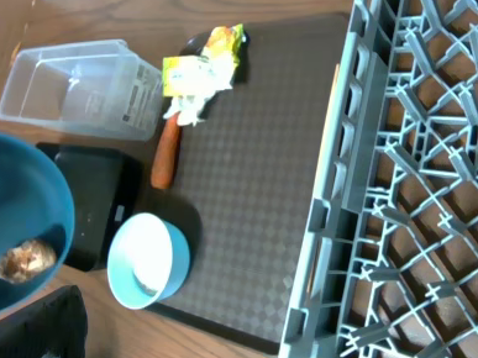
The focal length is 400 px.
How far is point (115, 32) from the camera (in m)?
0.757
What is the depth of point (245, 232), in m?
0.499
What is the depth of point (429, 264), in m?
0.378
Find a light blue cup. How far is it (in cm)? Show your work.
Position in the image: (150, 247)
Endpoints: (125, 306), (167, 222)
Apparent size = sqrt((167 - 125)^2 + (306 - 222)^2) = 94 px
Actual size: about 12.6 cm
Distance from the camera = focal length * actual size / apparent size = 400 * 12.6 / 94 = 53.6 cm
